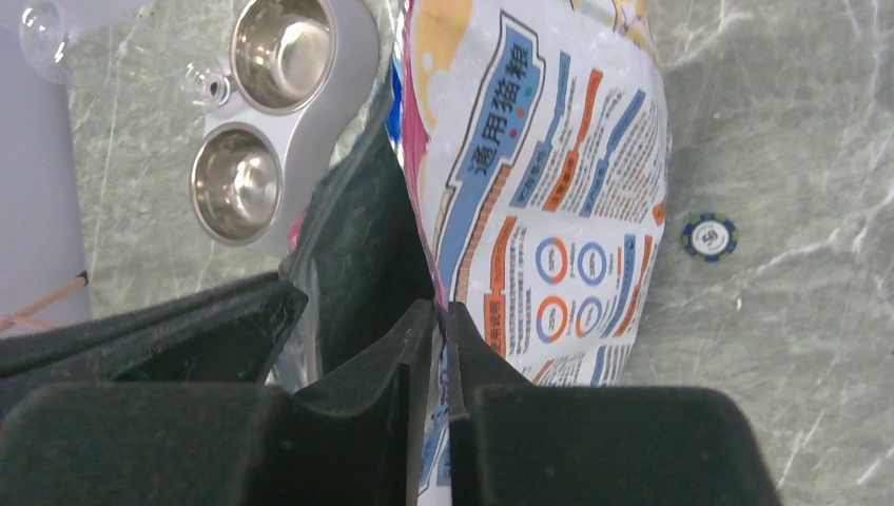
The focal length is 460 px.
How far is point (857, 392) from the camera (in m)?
0.342
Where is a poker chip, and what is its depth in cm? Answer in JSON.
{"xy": [708, 237], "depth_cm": 37.3}
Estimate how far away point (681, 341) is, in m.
0.385
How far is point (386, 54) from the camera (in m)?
0.475
